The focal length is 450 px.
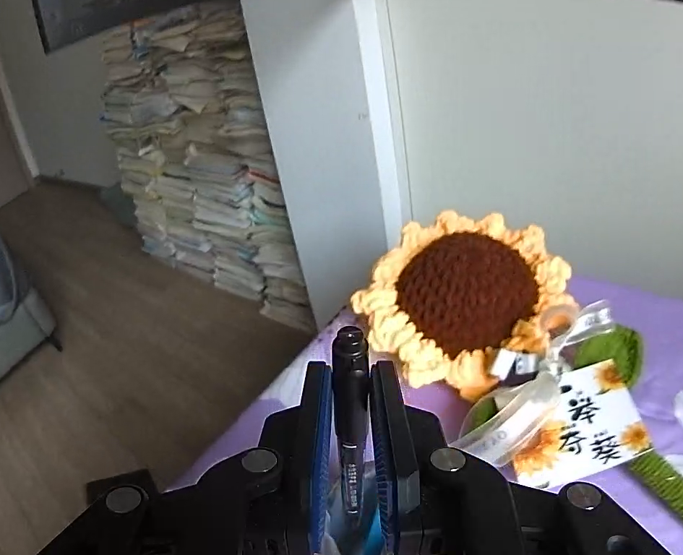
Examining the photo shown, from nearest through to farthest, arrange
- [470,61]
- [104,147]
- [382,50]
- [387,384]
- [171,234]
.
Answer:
[387,384]
[470,61]
[382,50]
[171,234]
[104,147]

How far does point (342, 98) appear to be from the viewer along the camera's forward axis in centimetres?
66.1

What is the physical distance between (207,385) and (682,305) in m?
1.048

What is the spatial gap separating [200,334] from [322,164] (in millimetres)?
728

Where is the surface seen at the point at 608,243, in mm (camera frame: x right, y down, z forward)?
(417, -50, 608)

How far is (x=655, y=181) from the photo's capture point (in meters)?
0.506

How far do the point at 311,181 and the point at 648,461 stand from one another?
2.304 ft

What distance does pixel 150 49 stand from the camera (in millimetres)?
1007

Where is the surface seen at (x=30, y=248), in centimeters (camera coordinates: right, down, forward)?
(-169.0, -14.0, 199.5)

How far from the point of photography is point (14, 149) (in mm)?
2823

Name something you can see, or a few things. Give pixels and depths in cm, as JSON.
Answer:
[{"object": "black pen", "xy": [349, 413], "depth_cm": 11.7}]

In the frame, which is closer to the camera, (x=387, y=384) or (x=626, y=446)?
(x=387, y=384)

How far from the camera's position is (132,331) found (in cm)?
131.4

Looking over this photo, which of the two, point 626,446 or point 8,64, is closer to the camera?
point 626,446

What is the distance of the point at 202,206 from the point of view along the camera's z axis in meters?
1.245

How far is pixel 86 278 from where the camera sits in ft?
5.359

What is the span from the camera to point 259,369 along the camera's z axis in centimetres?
112.6

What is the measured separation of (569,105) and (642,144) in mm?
118
